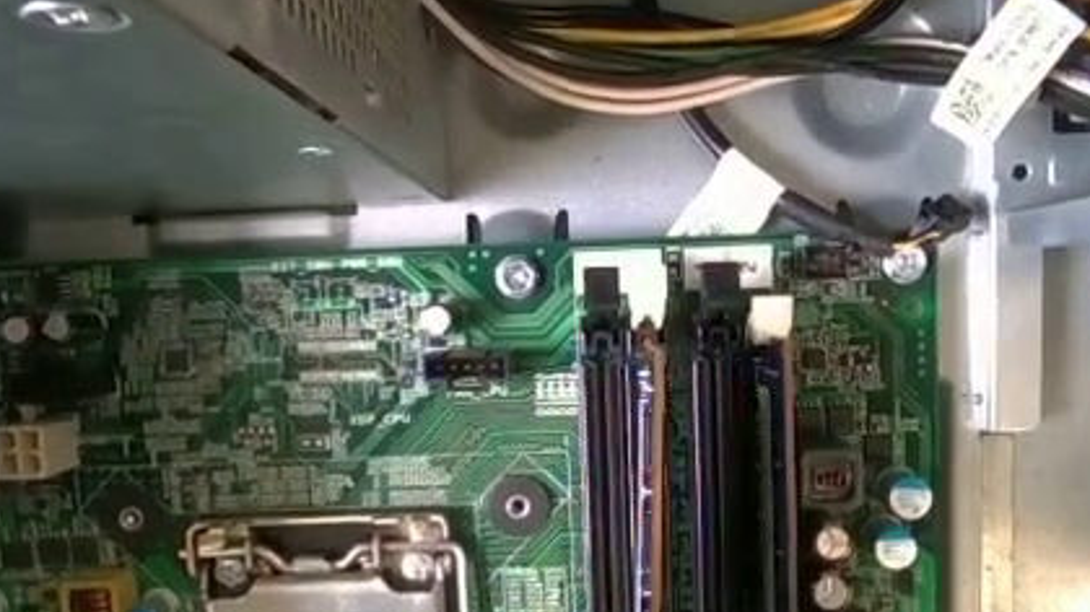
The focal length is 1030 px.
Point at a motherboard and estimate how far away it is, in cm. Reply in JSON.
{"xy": [133, 561], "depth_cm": 19.9}
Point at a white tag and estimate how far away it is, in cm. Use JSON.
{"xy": [1031, 29], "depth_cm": 15.9}
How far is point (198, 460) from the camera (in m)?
0.197
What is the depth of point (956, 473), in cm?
20.6
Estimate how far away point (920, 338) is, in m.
0.193
